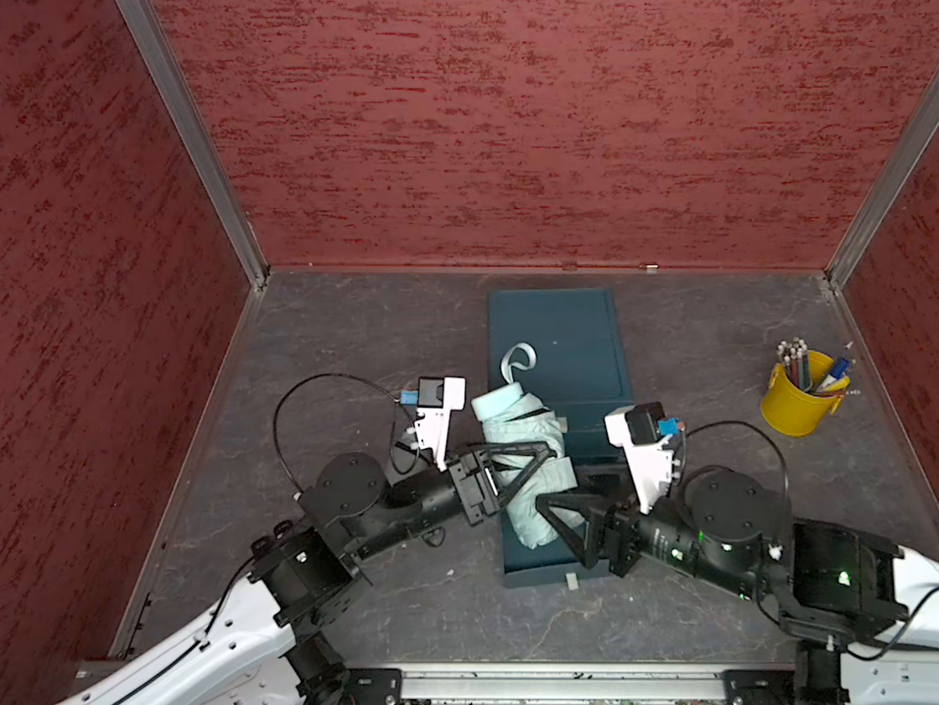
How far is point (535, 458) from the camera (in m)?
0.61
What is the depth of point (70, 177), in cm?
75.4
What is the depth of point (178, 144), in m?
1.00
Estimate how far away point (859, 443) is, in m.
0.99
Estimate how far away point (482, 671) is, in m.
0.79
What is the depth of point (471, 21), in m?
0.88
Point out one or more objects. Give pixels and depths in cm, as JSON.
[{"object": "yellow pen cup", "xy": [819, 364], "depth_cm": 97.7}, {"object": "pens in cup", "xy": [795, 352], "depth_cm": 89.4}, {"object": "aluminium base rail", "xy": [354, 702], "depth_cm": 74.9}]
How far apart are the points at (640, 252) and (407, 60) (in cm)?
57.4
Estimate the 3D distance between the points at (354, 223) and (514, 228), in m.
0.31
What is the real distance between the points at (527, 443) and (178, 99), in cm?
80.5
